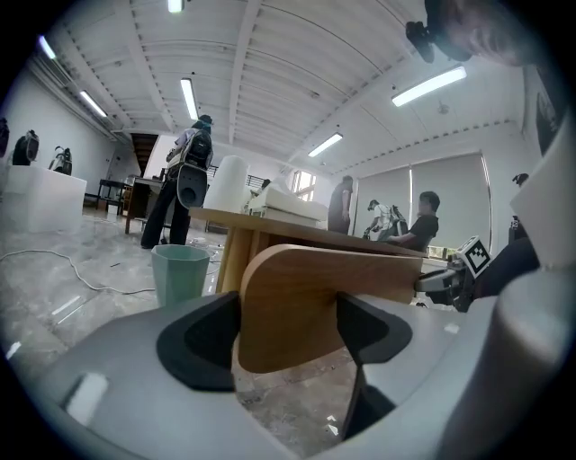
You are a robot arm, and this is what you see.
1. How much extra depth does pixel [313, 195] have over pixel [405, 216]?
3.27 meters
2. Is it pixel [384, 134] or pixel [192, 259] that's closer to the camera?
pixel [192, 259]
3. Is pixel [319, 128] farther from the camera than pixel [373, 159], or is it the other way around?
pixel [373, 159]
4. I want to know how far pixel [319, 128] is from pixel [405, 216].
2.94 meters
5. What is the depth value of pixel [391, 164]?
2.97 meters
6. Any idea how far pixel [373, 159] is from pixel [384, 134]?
1.16 meters
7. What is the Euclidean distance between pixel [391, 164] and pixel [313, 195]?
3.43 meters
